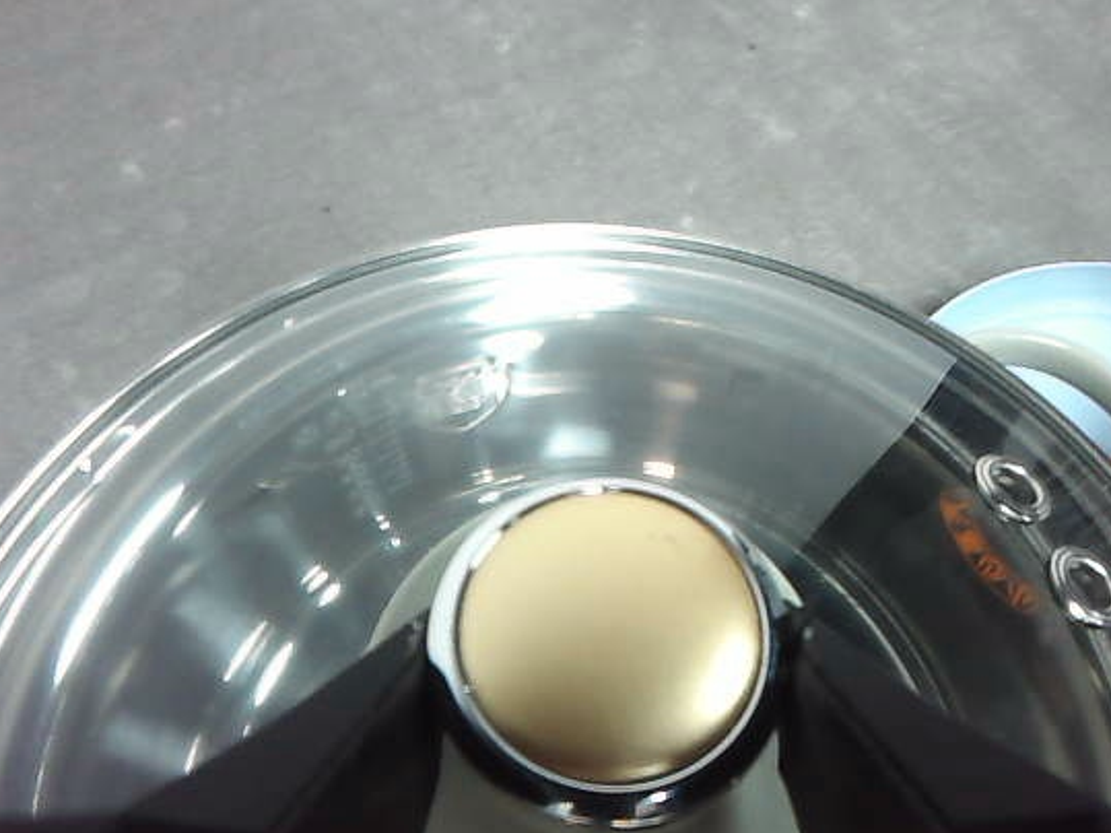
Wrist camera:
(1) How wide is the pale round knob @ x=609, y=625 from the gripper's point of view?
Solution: I'd estimate 1.4 inches.
